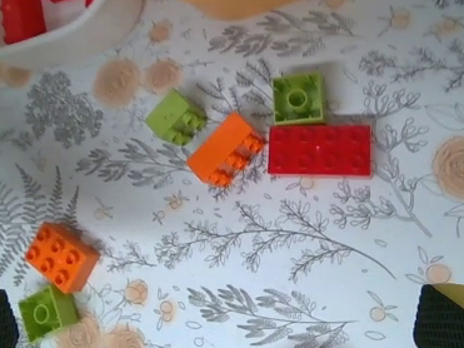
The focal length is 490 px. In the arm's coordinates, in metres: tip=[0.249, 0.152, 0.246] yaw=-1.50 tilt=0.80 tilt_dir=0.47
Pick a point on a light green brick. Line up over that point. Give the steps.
Light green brick: pixel (178, 115)
Spot straight below the gripper: (354, 276)
Offset right in the picture ≈ -0.102 m
Offset up in the picture ≈ 0.106 m
Picture right, in the arm's axes = (cos(yaw), sin(yaw)) = (cos(-1.50), sin(-1.50)) = (0.071, -0.997)
Picture up, in the arm's axes = (-sin(yaw), cos(yaw)) = (0.997, 0.071)
Move = offset right × picture right + offset up × picture up = -0.102 × (0.071, -0.997) + 0.106 × (0.997, 0.071) = (0.098, 0.109) m
New position = tip + move = (0.249, 0.152) + (0.098, 0.109) = (0.347, 0.261) m
Distance to move = √(0.098² + 0.109²) = 0.147 m
Lined up before the move (within 0.02 m)? 0.147 ≥ 0.02, so no
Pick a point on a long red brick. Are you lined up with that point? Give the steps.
Long red brick: pixel (319, 148)
Spot straight below the gripper: (354, 276)
Offset right in the picture ≈ -0.011 m
Offset up in the picture ≈ 0.077 m
Picture right, in the arm's axes = (cos(yaw), sin(yaw)) = (cos(-1.50), sin(-1.50)) = (0.071, -0.997)
Picture up, in the arm's axes = (-sin(yaw), cos(yaw)) = (0.997, 0.071)
Move = offset right × picture right + offset up × picture up = -0.011 × (0.071, -0.997) + 0.077 × (0.997, 0.071) = (0.076, 0.016) m
New position = tip + move = (0.249, 0.152) + (0.076, 0.016) = (0.325, 0.168) m
Distance to move = √(0.076² + 0.016²) = 0.078 m
Lined up (within 0.02 m)? 0.078 ≥ 0.02, so no
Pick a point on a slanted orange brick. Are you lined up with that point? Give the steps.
Slanted orange brick: pixel (225, 148)
Spot straight below the gripper: (354, 276)
Offset right in the picture ≈ -0.068 m
Offset up in the picture ≈ 0.081 m
Picture right, in the arm's axes = (cos(yaw), sin(yaw)) = (cos(-1.50), sin(-1.50)) = (0.071, -0.997)
Picture up, in the arm's axes = (-sin(yaw), cos(yaw)) = (0.997, 0.071)
Move = offset right × picture right + offset up × picture up = -0.068 × (0.071, -0.997) + 0.081 × (0.997, 0.071) = (0.076, 0.074) m
New position = tip + move = (0.249, 0.152) + (0.076, 0.074) = (0.325, 0.226) m
Distance to move = √(0.076² + 0.074²) = 0.106 m
Lined up (within 0.02 m)? 0.106 ≥ 0.02, so no
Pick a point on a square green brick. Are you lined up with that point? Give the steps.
Square green brick: pixel (298, 97)
Spot straight below the gripper: (354, 276)
Offset right in the picture ≈ -0.023 m
Offset up in the picture ≈ 0.114 m
Picture right, in the arm's axes = (cos(yaw), sin(yaw)) = (cos(-1.50), sin(-1.50)) = (0.071, -0.997)
Picture up, in the arm's axes = (-sin(yaw), cos(yaw)) = (0.997, 0.071)
Move = offset right × picture right + offset up × picture up = -0.023 × (0.071, -0.997) + 0.114 × (0.997, 0.071) = (0.112, 0.031) m
New position = tip + move = (0.249, 0.152) + (0.112, 0.031) = (0.361, 0.183) m
Distance to move = √(0.112² + 0.031²) = 0.116 m
Lined up (within 0.02 m)? 0.116 ≥ 0.02, so no
